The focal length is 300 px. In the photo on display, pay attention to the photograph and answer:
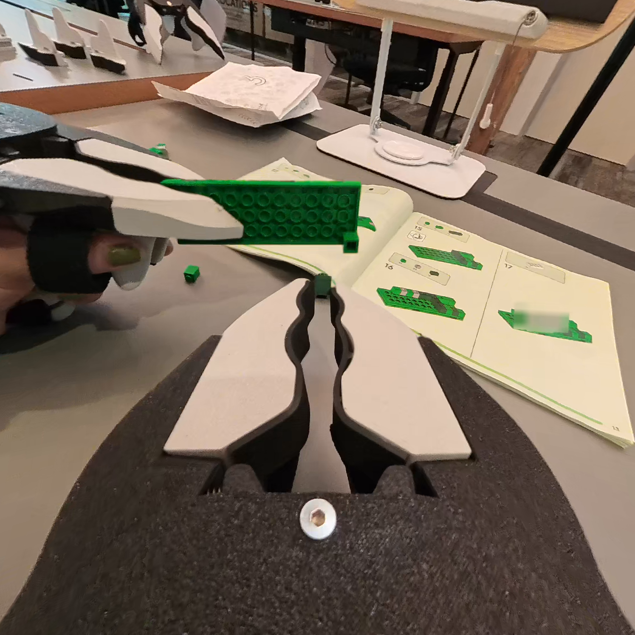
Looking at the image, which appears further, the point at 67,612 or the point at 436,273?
the point at 436,273

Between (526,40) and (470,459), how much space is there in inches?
16.55

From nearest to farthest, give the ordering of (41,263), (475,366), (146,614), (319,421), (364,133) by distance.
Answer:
(146,614) → (41,263) → (319,421) → (475,366) → (364,133)

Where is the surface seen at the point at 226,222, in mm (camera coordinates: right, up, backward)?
(-44, 47, -148)

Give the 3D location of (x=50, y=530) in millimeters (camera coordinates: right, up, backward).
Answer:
(-112, -89, -132)

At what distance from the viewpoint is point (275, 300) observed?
4.40 inches

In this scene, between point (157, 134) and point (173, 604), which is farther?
point (157, 134)

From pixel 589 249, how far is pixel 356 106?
3084 mm

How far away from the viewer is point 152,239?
0.153 m

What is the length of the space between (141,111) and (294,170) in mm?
286

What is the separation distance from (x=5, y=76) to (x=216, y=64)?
0.342 m

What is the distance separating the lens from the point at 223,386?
0.078 m

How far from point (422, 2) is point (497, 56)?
102 mm

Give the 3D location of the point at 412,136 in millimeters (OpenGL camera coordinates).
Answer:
(166, 317, -517)

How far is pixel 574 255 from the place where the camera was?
319 millimetres

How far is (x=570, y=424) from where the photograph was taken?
18.9cm

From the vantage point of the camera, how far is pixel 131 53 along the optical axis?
57.4cm

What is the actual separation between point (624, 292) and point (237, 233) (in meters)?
0.357

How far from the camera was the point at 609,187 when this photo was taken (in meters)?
2.284

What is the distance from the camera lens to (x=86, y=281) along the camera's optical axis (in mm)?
143

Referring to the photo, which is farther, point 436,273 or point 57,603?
point 436,273

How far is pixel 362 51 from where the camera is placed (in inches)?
58.60

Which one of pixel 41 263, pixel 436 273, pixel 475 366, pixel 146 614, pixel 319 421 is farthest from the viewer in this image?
pixel 436 273
